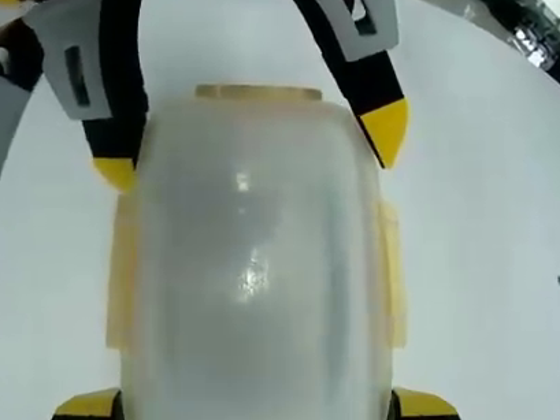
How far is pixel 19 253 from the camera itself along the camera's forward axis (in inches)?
6.04

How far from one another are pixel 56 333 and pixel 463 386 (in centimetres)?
30.5

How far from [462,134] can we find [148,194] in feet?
0.951

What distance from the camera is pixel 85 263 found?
0.160 metres

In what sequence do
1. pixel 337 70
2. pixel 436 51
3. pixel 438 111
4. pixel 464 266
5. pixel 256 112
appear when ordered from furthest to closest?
pixel 436 51 → pixel 438 111 → pixel 464 266 → pixel 256 112 → pixel 337 70

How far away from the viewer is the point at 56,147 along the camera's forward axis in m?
0.189

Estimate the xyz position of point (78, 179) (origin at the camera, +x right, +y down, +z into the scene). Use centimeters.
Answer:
(-15.0, -2.9, 18.1)

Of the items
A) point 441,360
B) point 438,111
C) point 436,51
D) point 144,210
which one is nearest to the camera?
point 144,210

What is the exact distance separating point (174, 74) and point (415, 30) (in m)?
0.331

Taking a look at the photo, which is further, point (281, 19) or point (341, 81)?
point (281, 19)

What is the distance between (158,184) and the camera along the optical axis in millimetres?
123

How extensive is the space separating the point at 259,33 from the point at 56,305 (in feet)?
0.994

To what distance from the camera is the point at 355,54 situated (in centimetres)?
8.4

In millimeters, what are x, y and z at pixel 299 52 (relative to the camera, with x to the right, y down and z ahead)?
(22, -155, 255)

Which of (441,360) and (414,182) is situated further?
(414,182)

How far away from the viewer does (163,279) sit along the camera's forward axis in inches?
4.30

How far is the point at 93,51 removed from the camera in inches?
2.97

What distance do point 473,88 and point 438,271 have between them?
0.270m

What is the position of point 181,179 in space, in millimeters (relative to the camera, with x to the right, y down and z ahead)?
(-44, -14, 125)

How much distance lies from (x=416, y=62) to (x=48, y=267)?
0.413 metres

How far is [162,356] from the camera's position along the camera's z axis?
3.81 inches

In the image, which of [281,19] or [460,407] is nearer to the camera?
[460,407]

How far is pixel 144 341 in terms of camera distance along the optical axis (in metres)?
0.097
